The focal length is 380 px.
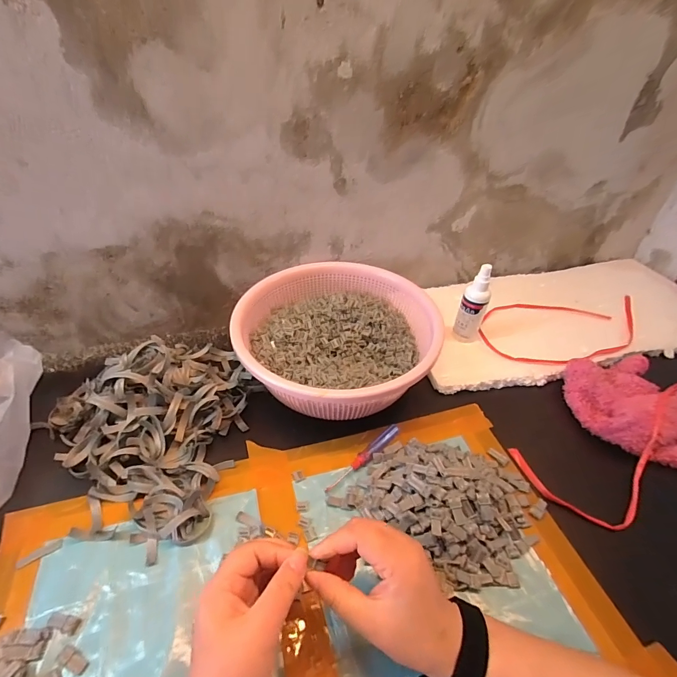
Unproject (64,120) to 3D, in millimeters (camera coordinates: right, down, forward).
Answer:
(-296, -236, 409)

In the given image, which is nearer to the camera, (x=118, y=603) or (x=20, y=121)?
(x=118, y=603)

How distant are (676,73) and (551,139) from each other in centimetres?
18.9

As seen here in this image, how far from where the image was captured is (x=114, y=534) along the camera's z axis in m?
0.379

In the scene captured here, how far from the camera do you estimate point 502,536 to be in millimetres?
396

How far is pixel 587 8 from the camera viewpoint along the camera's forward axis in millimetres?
475

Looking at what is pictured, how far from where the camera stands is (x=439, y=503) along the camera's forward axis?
383mm

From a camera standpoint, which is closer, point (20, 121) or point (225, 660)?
point (225, 660)

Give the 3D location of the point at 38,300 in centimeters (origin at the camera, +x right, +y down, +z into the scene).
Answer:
(-42.0, -5.3, 52.9)

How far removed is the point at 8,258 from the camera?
1.589ft

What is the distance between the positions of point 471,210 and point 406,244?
0.119 m

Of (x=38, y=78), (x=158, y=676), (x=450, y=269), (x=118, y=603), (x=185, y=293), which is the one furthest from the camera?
(x=450, y=269)

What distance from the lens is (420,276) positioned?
2.288 feet

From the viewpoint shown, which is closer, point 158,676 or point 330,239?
point 158,676

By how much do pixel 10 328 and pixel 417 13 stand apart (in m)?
0.671

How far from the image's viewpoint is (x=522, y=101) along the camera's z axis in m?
0.529

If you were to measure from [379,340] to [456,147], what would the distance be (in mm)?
303

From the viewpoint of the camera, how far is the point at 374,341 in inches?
22.26

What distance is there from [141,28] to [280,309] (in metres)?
0.356

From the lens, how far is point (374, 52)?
45.1 centimetres

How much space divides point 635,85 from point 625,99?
1.9cm

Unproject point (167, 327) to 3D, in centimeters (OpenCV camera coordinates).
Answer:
(-27.5, -1.7, 60.8)

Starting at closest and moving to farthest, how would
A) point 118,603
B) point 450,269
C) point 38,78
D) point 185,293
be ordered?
point 118,603 < point 38,78 < point 185,293 < point 450,269
